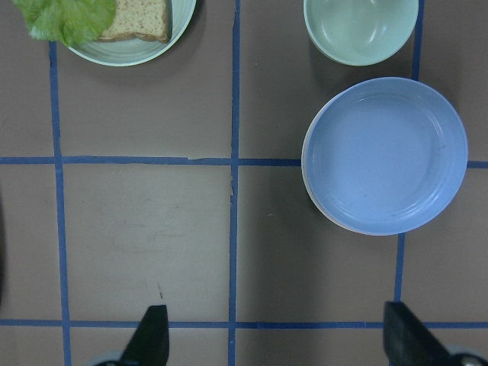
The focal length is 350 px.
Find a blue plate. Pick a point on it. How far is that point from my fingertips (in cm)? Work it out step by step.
Where the fingertips would meet: at (273, 311), depth ≈ 16.0 cm
Blue plate: at (385, 150), depth ≈ 48.7 cm
Ahead = object depth - fingertip depth = 48.7 - 16.0 = 32.7 cm
Right of the fingertips ≈ 17.9 cm
Down from the fingertips ≈ -10.4 cm
Straight-line distance = √(ahead² + right² + down²) = √(32.7² + 17.9² + (-10.4)²) = 38.7 cm
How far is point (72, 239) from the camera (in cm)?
50.2
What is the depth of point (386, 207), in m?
0.493
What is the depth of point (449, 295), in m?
0.522
